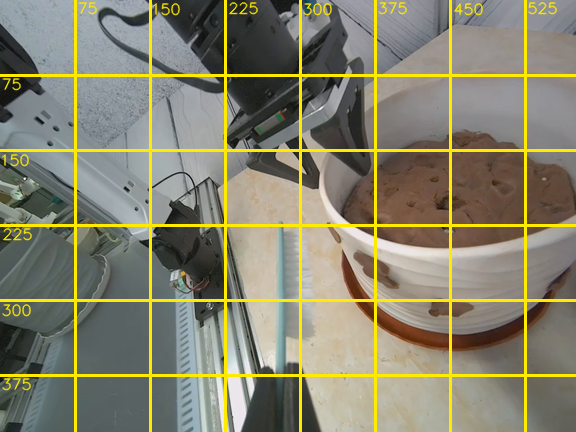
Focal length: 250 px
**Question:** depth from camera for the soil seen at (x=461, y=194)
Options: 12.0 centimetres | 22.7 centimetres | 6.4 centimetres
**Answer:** 22.7 centimetres

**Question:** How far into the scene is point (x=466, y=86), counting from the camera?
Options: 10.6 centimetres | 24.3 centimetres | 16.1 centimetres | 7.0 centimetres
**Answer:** 24.3 centimetres

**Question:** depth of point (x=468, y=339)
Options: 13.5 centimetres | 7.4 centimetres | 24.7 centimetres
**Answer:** 24.7 centimetres

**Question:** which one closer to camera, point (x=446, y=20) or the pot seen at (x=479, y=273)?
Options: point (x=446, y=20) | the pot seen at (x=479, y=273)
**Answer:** the pot seen at (x=479, y=273)

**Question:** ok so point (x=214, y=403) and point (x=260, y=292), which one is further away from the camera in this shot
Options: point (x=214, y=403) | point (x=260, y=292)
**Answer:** point (x=260, y=292)

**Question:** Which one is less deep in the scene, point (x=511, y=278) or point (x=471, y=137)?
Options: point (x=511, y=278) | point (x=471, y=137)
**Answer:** point (x=511, y=278)

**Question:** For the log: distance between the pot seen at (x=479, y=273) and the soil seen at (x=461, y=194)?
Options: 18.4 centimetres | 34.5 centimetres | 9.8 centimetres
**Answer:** 9.8 centimetres

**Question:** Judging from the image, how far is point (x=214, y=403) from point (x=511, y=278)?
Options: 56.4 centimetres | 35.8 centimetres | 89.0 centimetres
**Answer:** 35.8 centimetres

